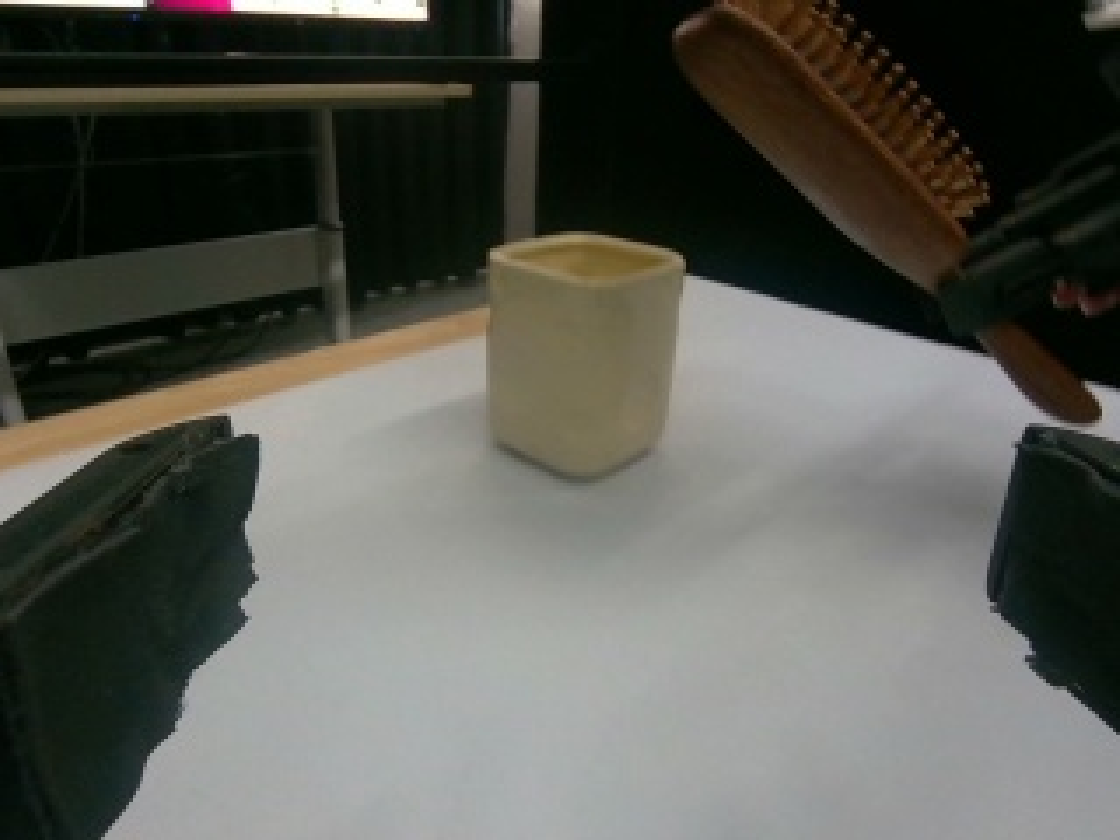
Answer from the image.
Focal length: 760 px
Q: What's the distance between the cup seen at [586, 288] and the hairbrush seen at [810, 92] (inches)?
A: About 5.0 in
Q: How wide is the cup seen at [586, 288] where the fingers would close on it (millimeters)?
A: About 96 mm
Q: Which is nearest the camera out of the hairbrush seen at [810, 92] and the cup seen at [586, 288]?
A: The hairbrush
